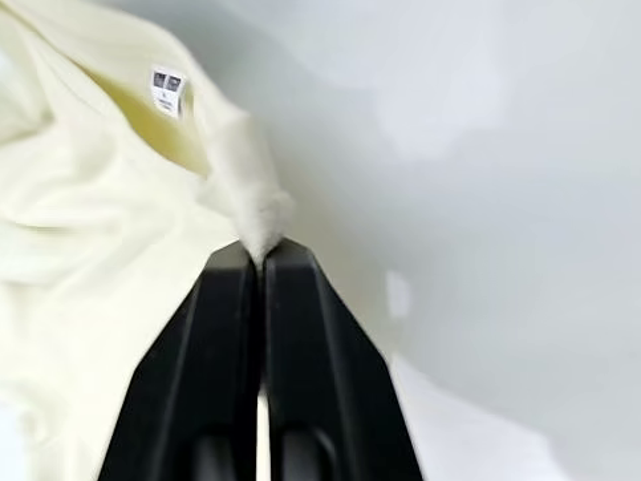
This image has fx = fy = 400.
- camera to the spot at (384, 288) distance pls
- about 13.1 cm
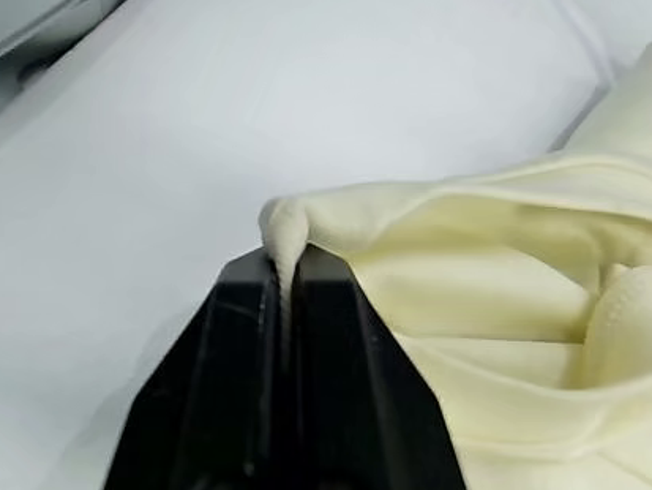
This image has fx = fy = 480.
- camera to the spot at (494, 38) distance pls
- about 18.9 cm
